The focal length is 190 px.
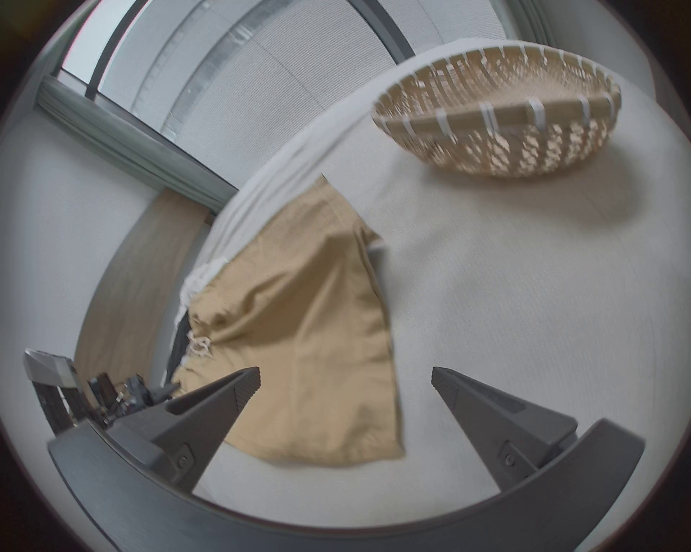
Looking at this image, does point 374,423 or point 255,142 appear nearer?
point 374,423

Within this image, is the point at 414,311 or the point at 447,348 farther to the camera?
the point at 414,311

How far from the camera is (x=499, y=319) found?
3.70 inches

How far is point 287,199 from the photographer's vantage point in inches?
15.66

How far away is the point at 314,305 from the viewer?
0.571ft

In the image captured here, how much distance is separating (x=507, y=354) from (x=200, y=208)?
163.0 centimetres

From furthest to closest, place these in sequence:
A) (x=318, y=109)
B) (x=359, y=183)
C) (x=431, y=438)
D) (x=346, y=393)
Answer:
(x=318, y=109) > (x=359, y=183) > (x=346, y=393) > (x=431, y=438)

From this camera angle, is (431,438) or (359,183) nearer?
(431,438)

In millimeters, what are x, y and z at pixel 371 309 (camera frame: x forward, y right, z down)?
(153, 22, 28)

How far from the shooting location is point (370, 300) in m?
0.154

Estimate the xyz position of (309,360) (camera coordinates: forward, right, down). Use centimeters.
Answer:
(16.3, -3.3, 7.9)

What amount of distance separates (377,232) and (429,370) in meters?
0.136

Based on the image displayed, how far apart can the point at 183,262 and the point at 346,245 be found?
4.006 ft

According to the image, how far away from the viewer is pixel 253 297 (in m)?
0.228

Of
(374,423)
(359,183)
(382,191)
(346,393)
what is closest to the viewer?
(374,423)

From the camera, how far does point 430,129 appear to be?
99 millimetres

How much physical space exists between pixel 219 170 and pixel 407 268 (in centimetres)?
149.0

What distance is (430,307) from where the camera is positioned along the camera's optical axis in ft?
0.414

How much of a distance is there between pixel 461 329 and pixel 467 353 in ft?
0.053

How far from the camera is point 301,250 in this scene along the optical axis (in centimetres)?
25.5

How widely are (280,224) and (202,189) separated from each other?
3.863 ft

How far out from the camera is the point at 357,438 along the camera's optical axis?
10.8 cm

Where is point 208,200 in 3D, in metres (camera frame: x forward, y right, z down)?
(1.092, -0.972, -0.541)
